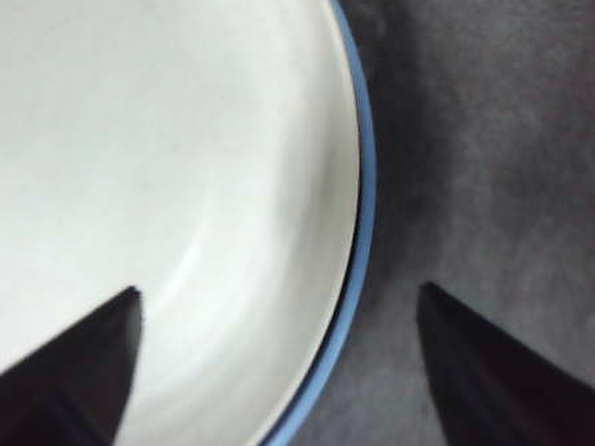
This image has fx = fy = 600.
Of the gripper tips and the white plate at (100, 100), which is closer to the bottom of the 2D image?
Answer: The gripper tips are closer to the bottom edge than the white plate at (100, 100).
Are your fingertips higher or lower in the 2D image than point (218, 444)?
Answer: The fingertips are higher in the 2D image.
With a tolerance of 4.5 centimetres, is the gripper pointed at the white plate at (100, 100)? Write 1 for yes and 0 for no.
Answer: 0
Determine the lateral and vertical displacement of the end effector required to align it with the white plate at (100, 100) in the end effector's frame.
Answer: It's 5.7 centimetres left and 2.2 centimetres up in the gripper's frame.
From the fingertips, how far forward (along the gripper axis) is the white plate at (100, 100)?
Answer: 7.9 centimetres more.
